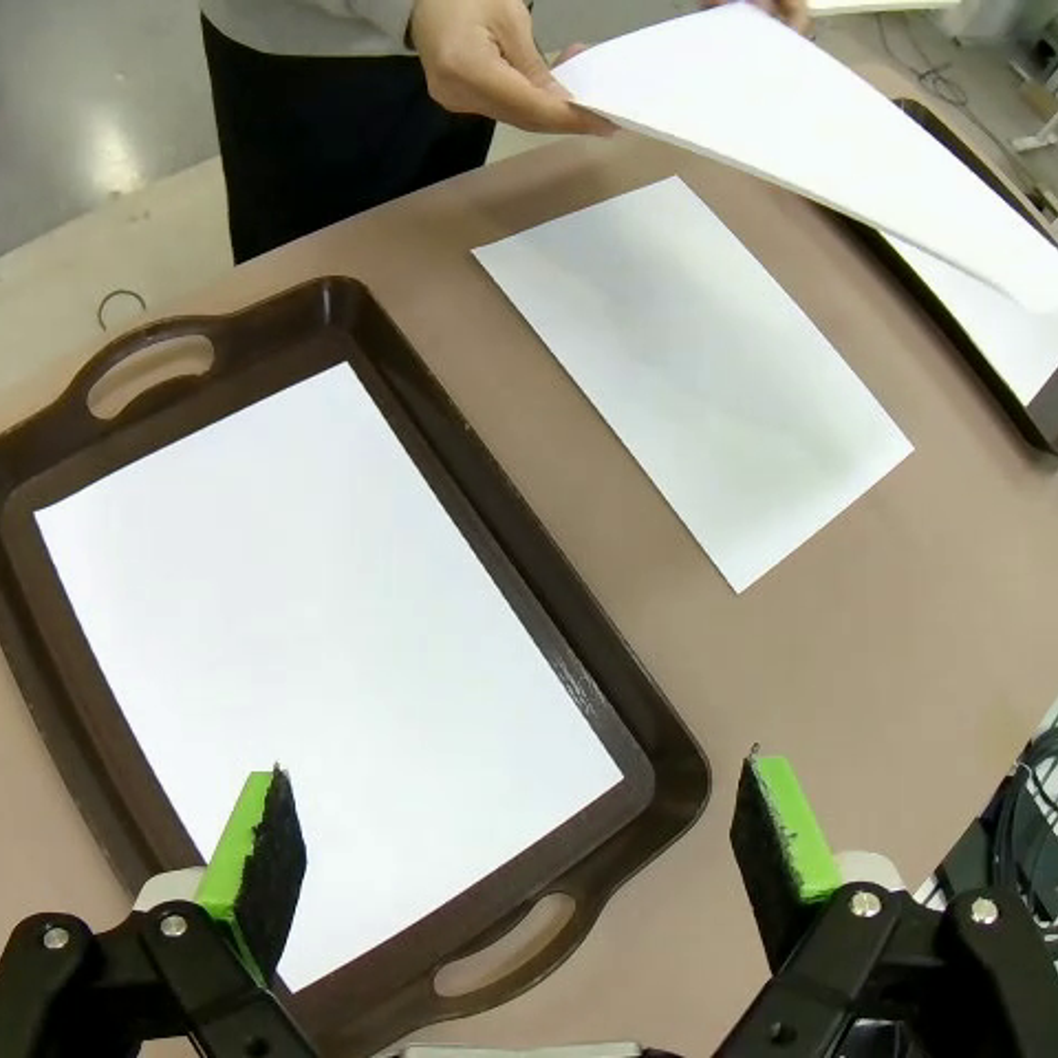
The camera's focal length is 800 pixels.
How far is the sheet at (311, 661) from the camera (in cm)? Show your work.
Real span ≈ 21.1 cm
Opposite edges: (152, 765), (474, 556)
Apparent span = √((474 − 152)² + (765 − 556)²) = 384 px
Distance = focal length × real span / apparent span = 800 × 21.1 / 384 = 44.0 cm
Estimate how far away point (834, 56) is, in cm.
222.6
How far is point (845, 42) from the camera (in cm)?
228.7
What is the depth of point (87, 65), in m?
1.615
